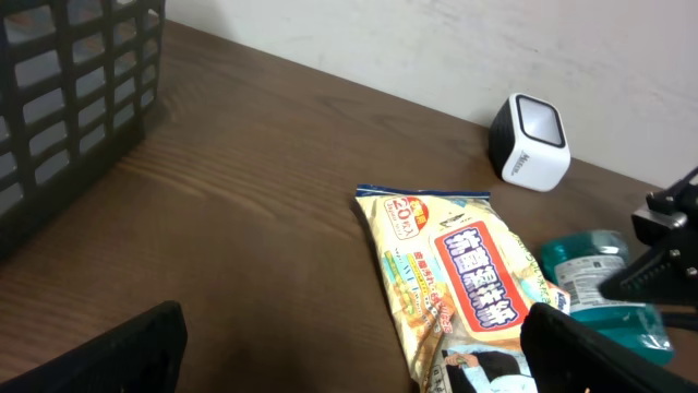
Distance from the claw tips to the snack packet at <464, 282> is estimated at 19.4cm.
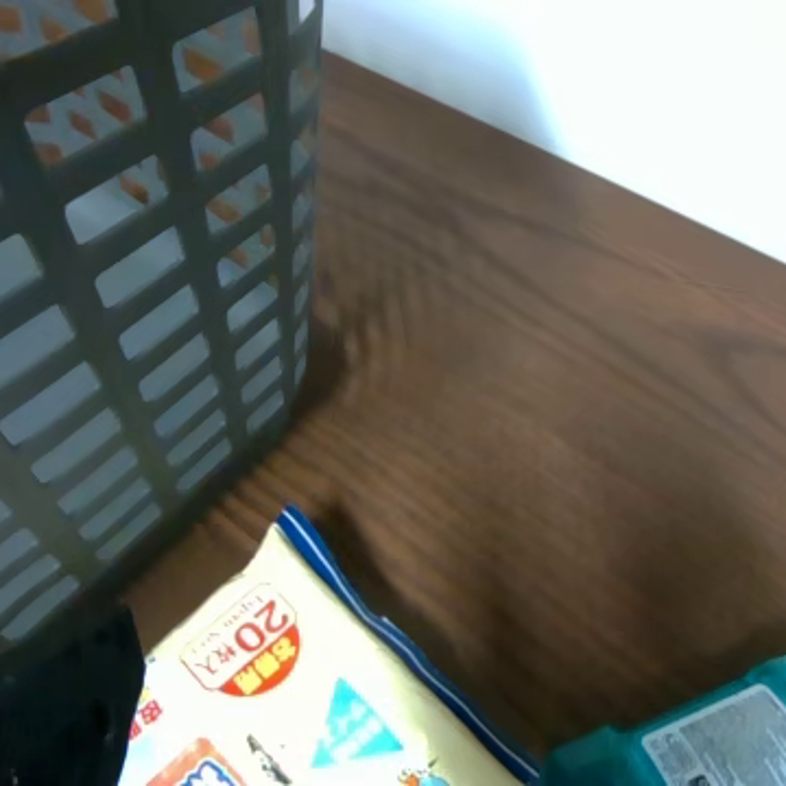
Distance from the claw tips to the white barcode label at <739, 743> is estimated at 20.4cm.
